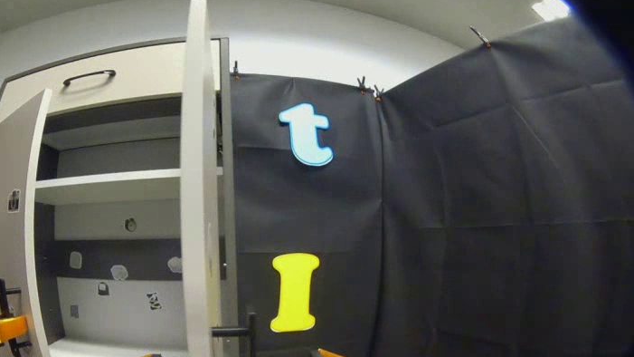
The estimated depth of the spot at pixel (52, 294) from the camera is 0.440 m.
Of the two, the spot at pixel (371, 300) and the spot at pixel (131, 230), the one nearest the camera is the spot at pixel (131, 230).
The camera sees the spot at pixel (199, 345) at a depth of 0.145 m.
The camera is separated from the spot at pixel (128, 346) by 0.488 m.
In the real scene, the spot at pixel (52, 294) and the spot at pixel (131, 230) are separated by 0.307 m, point to point.
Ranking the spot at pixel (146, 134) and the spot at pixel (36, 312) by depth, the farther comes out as the spot at pixel (146, 134).
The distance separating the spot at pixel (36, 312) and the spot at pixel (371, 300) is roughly 1.031 m.
